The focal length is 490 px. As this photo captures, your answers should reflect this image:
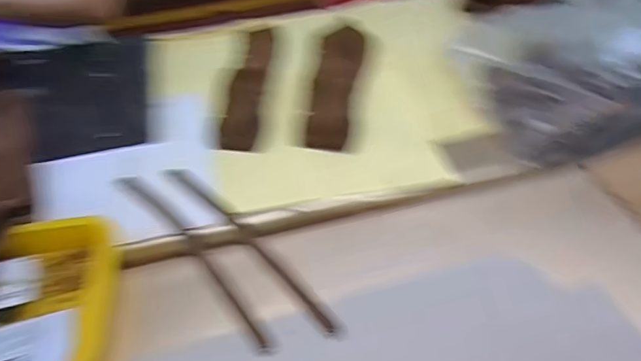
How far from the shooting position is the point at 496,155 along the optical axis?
649 millimetres

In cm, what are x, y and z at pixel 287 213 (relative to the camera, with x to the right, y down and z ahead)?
(-4.1, 4.1, 59.9)

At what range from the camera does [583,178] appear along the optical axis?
1.988ft

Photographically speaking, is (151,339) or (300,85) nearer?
(151,339)

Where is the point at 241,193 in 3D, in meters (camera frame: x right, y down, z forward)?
(-0.101, 0.017, 0.619)

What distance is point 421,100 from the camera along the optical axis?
73.5 cm

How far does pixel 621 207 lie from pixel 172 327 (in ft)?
1.73

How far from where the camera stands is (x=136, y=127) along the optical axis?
28.04 inches

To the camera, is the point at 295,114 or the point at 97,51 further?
the point at 97,51

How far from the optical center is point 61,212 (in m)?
0.59

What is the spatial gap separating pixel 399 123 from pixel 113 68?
19.48 inches

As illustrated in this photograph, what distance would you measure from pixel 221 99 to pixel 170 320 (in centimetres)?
36.5

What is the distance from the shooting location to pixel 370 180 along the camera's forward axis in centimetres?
64.9

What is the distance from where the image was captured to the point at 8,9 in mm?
719

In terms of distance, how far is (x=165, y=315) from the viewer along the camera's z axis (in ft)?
1.64

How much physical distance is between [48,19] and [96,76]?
4.46 inches

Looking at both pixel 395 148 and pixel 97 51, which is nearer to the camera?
pixel 395 148

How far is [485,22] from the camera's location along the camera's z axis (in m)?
0.85

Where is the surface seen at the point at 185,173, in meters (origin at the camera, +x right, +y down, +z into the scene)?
(-0.181, -0.009, 0.649)

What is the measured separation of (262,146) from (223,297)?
242 millimetres

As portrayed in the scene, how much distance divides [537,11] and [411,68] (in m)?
0.23

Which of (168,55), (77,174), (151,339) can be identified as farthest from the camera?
(168,55)

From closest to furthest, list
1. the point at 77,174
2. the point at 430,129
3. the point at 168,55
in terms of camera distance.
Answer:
the point at 77,174 < the point at 430,129 < the point at 168,55
